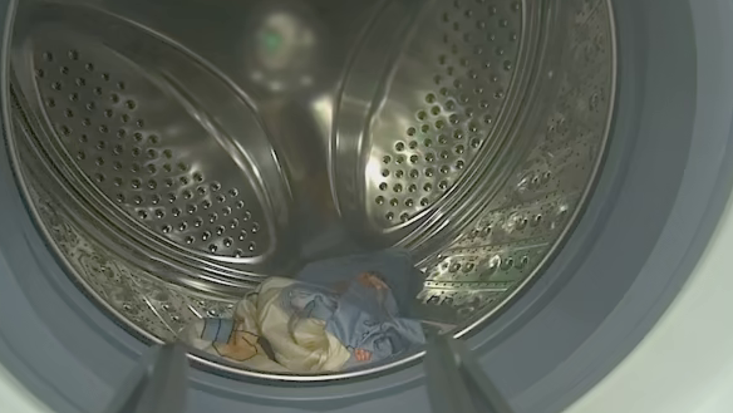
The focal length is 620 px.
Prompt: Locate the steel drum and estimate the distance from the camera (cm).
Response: (298, 97), 57.8 cm

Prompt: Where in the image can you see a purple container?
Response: No purple container in view.

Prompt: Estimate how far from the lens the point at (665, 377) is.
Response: Approx. 32.1 cm.

